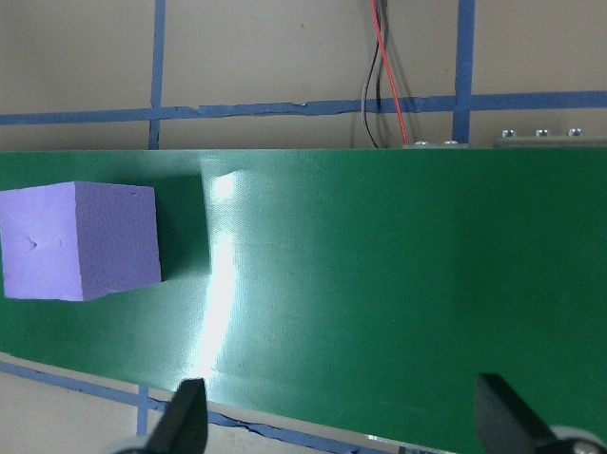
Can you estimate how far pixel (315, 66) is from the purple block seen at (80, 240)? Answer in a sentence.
It's about 19.4 cm.
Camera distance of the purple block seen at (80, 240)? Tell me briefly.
About 23.6 cm from the camera.
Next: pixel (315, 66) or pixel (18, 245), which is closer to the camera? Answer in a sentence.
Pretty sure it's pixel (18, 245).
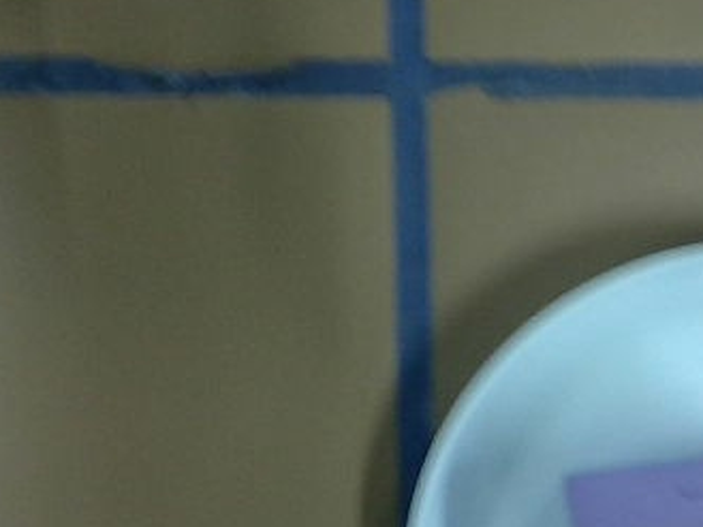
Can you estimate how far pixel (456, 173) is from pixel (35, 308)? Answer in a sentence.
It's about 12.4 cm.
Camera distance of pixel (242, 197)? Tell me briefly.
About 27.8 cm from the camera.
